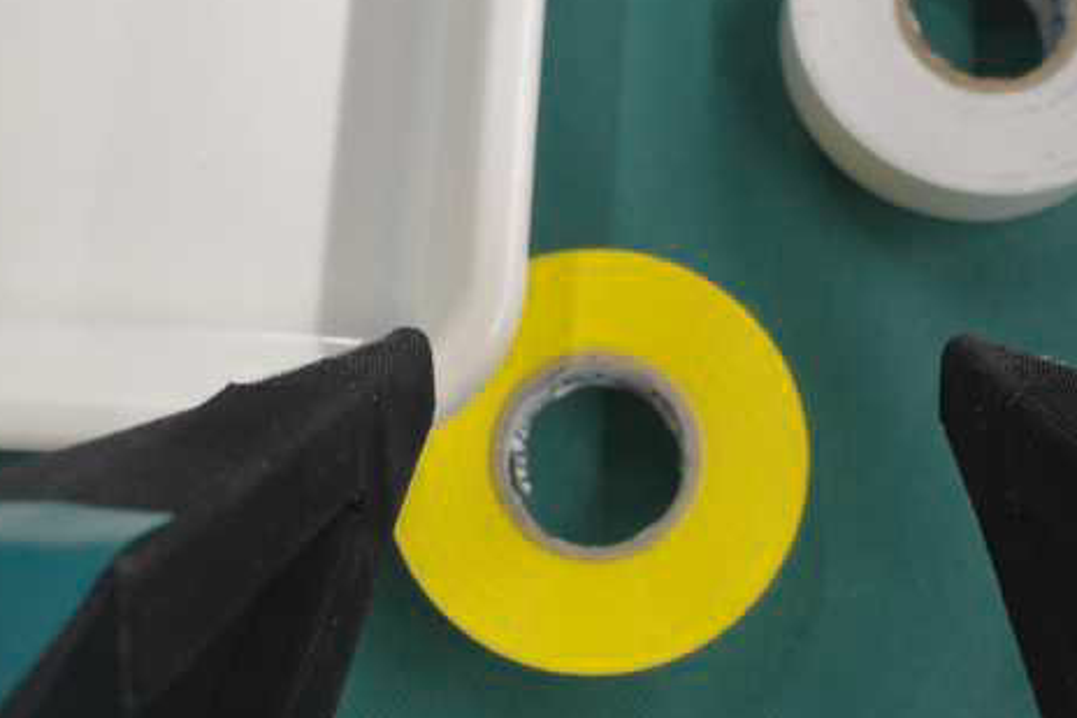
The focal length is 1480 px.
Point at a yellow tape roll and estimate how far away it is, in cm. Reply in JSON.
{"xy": [627, 319], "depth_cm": 26.2}
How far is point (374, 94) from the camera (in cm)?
28.6
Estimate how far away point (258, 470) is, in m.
0.116
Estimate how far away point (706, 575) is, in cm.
25.1
